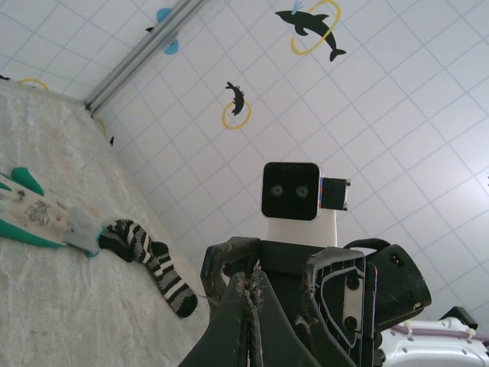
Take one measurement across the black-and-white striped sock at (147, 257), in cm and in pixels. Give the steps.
Physical span: about 23.0 cm
Edge pixels: (110, 225), (197, 302)
Span in pixels = sqrt((197 - 110)^2 + (302 - 225)^2) = 116 px
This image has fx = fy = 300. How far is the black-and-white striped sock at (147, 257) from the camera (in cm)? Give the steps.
Depth = focal length * physical span / span in pixels = 300 * 23.0 / 116 = 59.5 cm
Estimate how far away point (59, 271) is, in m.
0.427
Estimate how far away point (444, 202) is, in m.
0.641
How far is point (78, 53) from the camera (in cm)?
68.5
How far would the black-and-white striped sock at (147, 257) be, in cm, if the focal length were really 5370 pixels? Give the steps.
Depth = focal length * physical span / span in pixels = 5370 * 23.0 / 116 = 1064.7 cm
